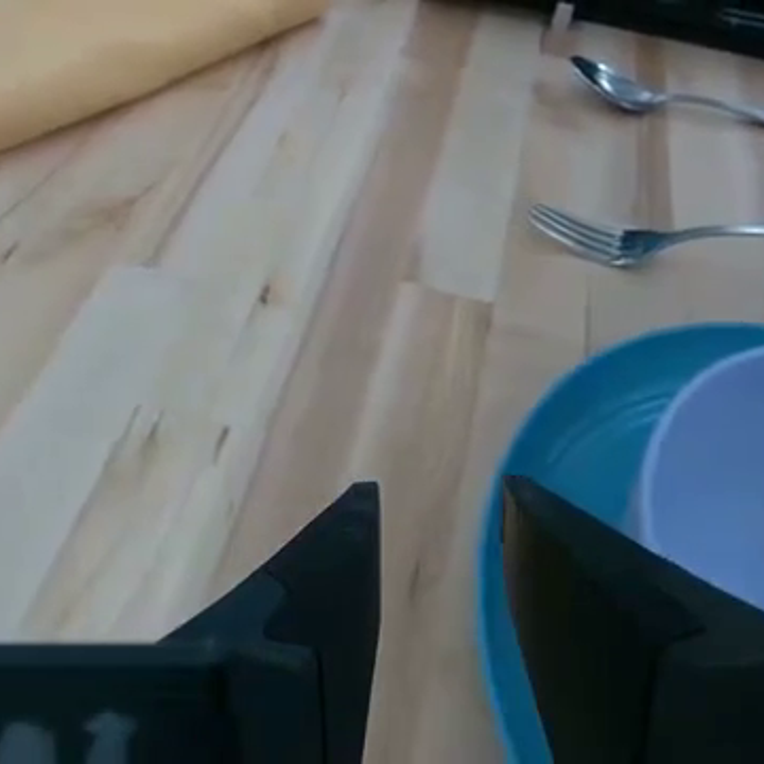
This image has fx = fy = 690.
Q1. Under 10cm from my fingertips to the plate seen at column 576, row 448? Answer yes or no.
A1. no

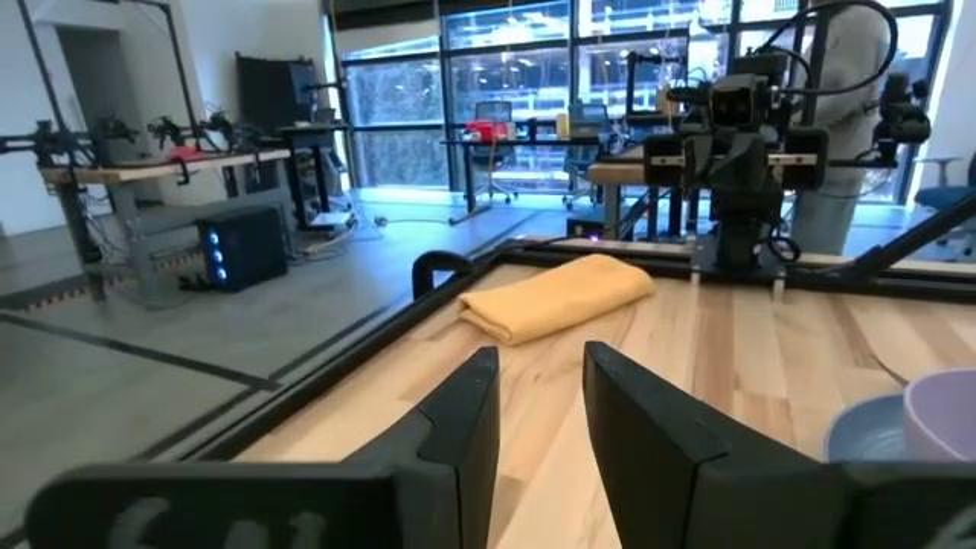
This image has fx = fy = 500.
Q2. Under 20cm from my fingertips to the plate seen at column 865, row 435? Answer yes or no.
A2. no

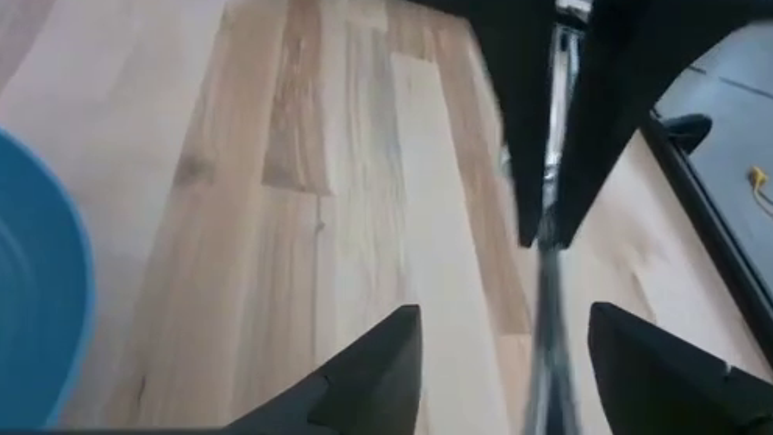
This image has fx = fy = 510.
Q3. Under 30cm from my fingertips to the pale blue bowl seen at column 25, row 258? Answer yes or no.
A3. yes

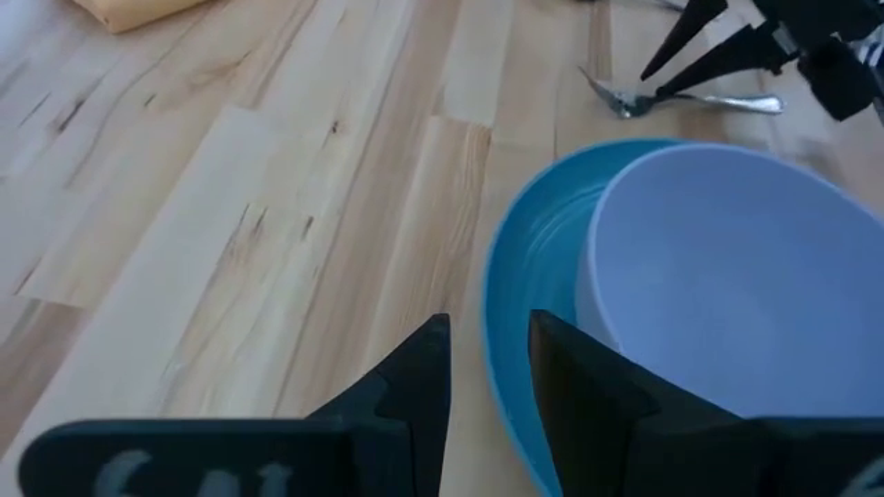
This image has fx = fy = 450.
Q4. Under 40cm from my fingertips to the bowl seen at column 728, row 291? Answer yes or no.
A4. yes

